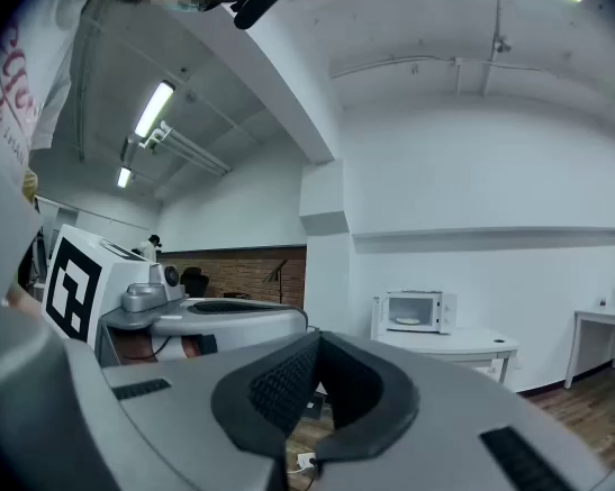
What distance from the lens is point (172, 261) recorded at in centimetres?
351.0

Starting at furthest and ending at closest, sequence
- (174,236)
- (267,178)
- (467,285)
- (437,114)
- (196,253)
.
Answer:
(174,236) > (196,253) > (267,178) > (437,114) > (467,285)

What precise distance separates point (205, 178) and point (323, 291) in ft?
11.256

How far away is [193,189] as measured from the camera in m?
3.393

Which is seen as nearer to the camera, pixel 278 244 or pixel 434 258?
pixel 434 258

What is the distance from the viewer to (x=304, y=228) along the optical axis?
1.697 meters

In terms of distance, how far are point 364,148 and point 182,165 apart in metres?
3.721

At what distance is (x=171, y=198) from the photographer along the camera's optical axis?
4.210 metres

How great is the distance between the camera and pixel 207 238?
8.550 ft

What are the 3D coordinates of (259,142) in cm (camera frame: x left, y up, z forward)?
(78.9, 163.2, 246.0)

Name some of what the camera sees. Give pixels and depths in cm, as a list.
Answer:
- white table (463,344): 57.8 cm

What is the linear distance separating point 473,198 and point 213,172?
3.624 metres

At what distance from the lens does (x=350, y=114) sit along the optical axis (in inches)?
66.60

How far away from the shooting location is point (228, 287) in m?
2.296

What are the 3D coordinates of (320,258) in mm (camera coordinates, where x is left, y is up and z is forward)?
(-115, -116, 1454)

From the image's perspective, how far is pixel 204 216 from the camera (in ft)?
9.280

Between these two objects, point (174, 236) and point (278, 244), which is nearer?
point (278, 244)

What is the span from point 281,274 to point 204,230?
70.68 inches
